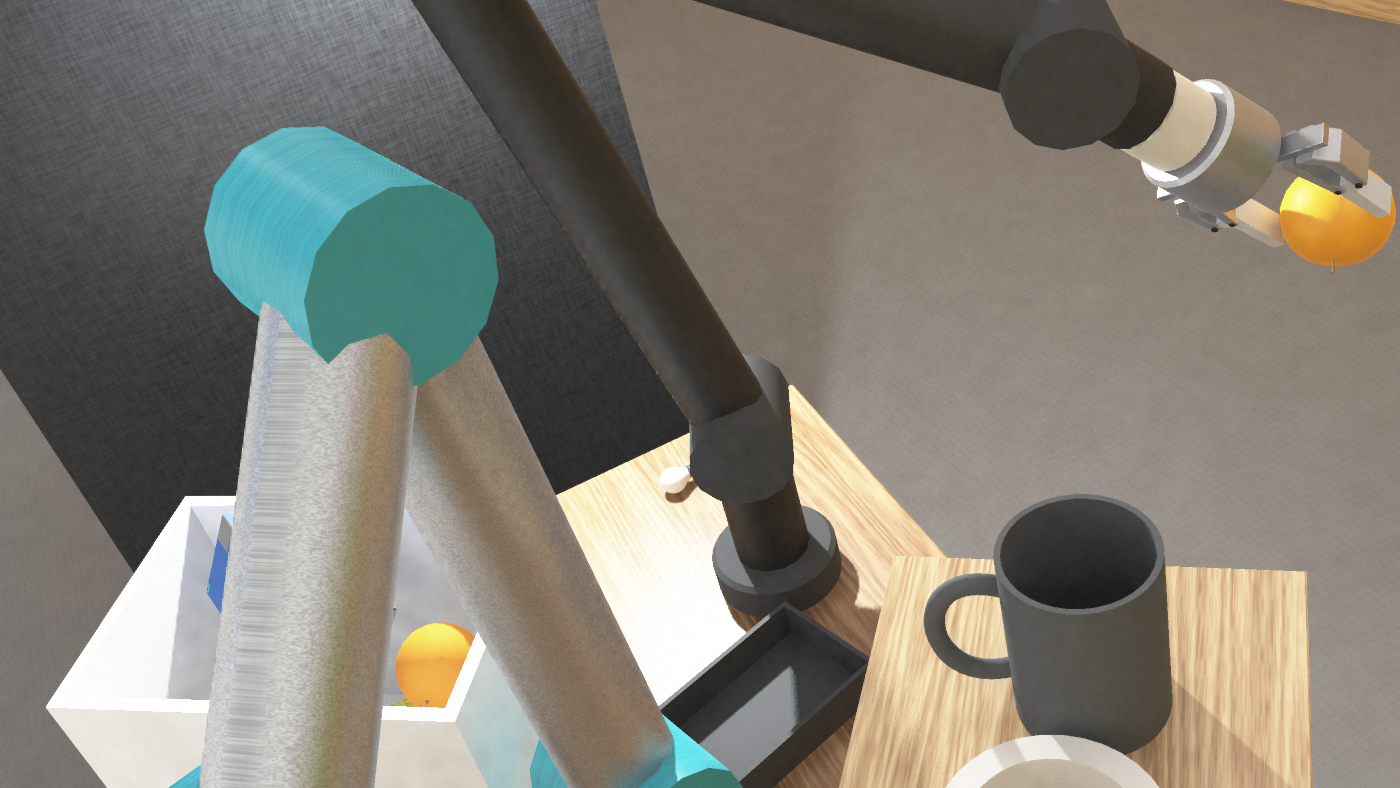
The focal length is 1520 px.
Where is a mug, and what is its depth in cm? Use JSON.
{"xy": [1074, 651], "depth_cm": 65.5}
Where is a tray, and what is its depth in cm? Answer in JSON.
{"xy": [771, 697], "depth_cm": 115.0}
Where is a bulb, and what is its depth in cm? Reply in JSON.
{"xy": [675, 478], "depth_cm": 134.5}
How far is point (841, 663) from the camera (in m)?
1.16
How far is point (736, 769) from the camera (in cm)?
110.6
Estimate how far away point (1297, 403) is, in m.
2.40
